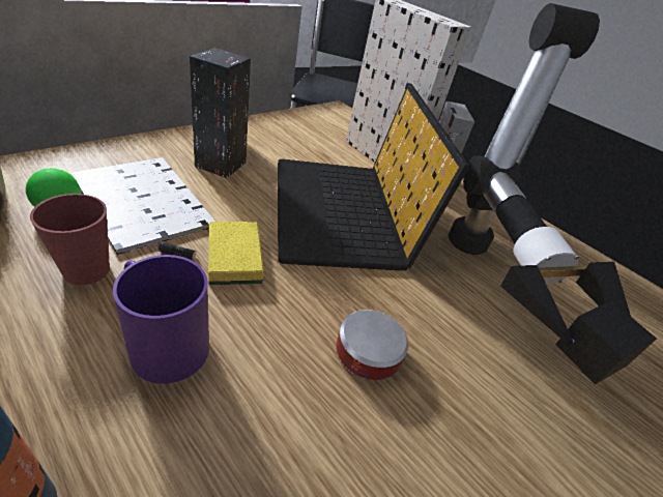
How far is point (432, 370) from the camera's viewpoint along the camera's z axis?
1.667 ft

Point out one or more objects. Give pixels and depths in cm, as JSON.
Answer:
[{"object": "ball", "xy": [50, 184], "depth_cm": 56.0}, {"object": "cube", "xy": [605, 341], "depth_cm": 37.1}, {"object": "battery", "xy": [177, 251], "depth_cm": 57.1}, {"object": "box", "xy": [400, 62], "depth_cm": 77.2}]

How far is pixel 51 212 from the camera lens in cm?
49.0

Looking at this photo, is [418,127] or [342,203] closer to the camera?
[418,127]

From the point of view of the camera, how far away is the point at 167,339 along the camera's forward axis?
38.8 centimetres

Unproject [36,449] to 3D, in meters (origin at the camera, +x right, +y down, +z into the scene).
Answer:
(-0.265, 0.181, 0.367)

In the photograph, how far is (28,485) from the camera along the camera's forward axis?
29.0 cm

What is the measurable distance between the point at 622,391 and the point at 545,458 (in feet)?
0.580

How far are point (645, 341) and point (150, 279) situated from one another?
1.603ft

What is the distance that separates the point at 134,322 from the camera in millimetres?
372

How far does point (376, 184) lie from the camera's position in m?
0.808

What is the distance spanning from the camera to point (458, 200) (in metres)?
0.843

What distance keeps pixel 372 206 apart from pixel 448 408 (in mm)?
383

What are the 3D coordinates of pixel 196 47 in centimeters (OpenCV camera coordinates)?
(-33.9, -50.5, 102.2)

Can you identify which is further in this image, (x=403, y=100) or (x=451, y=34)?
(x=403, y=100)

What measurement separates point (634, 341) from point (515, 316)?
0.774 feet

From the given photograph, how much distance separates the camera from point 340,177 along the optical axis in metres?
0.803

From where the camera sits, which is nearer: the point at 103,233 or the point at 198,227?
the point at 103,233
